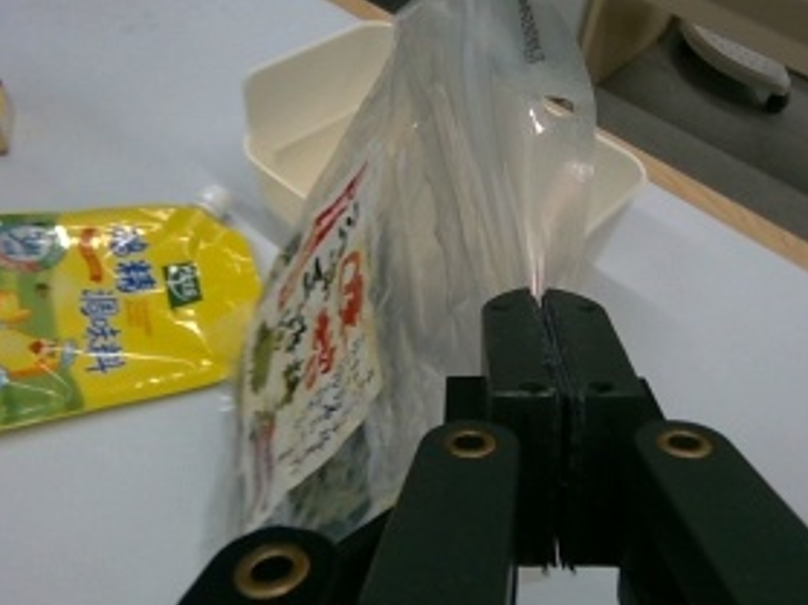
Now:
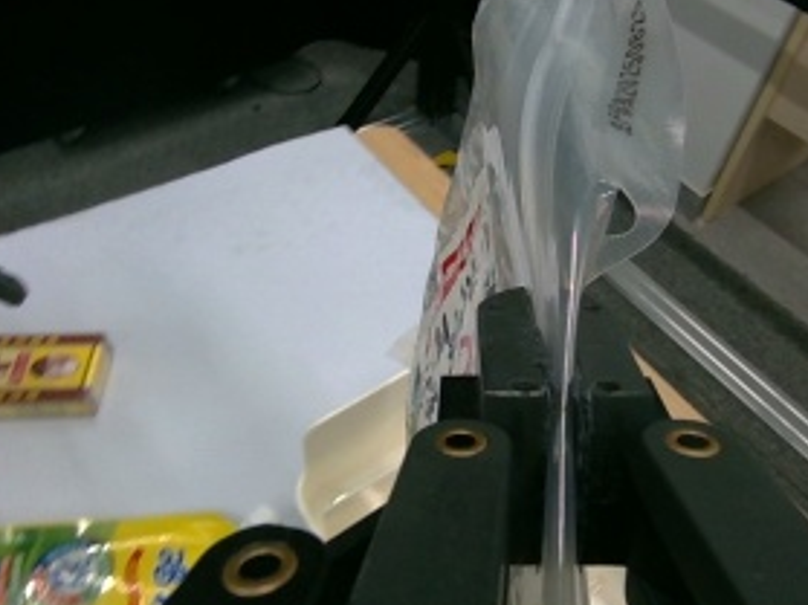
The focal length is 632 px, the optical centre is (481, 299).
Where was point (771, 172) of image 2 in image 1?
[623, 52]
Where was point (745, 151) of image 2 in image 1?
[598, 24]
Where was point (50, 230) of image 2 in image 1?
out of view
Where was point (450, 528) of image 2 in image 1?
on the gripper
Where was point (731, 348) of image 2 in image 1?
hidden
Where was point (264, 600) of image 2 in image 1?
on the gripper
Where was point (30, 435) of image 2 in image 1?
out of view
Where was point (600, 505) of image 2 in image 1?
on the gripper
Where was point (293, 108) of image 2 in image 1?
hidden
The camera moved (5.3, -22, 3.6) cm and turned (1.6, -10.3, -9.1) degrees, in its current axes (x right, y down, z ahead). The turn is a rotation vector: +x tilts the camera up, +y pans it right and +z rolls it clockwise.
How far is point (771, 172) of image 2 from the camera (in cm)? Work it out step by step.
Match in image 1: (623, 52)
Lens distortion: small
With the camera's turn undone = (623, 52) rotated by (-1.6, 10.3, 9.1) degrees = (785, 93)
Parallax in y = 93 - 172 = -79 px
Pixels from centre = 93 - 299 = -206 px
Depth = (focal length * move down - pixels from centre * move ahead) / parallax = (632 * (-22) - (-206) * 3.6) / (-79) = (-13904 - (-741.6)) / (-79) = -13162.4 / (-79) = 166.6 cm
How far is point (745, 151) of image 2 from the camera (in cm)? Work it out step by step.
Match in image 1: (598, 24)
Lens distortion: small
With the camera's turn undone = (598, 24) rotated by (-1.6, 10.3, 9.1) degrees = (762, 62)
Parallax in y = 62 - 151 = -89 px
Pixels from centre = 62 - 299 = -237 px
Depth = (focal length * move down - pixels from centre * move ahead) / parallax = (632 * (-22) - (-237) * 3.6) / (-89) = (-13904 - (-853.2)) / (-89) = -13050.8 / (-89) = 146.6 cm
